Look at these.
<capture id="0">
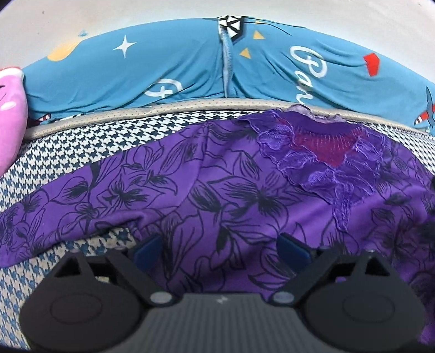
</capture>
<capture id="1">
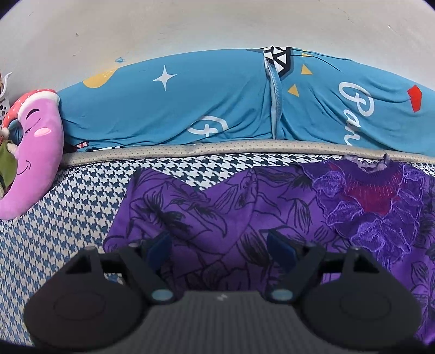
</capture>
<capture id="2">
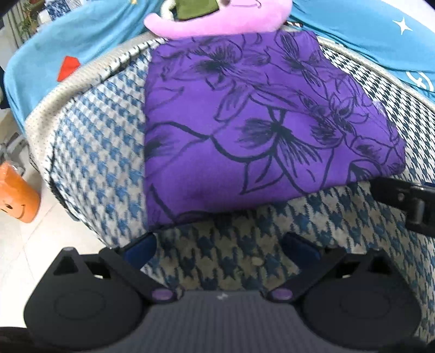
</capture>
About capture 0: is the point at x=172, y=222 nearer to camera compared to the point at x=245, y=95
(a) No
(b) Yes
b
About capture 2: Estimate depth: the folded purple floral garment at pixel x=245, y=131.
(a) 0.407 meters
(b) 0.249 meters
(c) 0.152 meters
c
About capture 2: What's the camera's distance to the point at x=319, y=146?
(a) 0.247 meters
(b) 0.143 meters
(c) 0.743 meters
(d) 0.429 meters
b
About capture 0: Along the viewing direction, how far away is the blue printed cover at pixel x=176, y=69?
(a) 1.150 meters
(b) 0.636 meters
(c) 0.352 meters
c
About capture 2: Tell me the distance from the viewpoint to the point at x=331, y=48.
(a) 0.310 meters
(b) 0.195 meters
a
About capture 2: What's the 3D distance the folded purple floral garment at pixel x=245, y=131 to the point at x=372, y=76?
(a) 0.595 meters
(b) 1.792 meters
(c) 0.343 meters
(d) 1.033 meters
c
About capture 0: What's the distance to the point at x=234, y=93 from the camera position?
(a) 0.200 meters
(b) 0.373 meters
b
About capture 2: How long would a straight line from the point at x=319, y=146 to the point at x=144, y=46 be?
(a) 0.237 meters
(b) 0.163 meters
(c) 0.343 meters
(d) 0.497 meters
c
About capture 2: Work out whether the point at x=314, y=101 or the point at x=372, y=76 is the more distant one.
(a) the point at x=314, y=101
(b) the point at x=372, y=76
b
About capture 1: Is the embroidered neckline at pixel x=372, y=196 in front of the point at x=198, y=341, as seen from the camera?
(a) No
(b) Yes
a
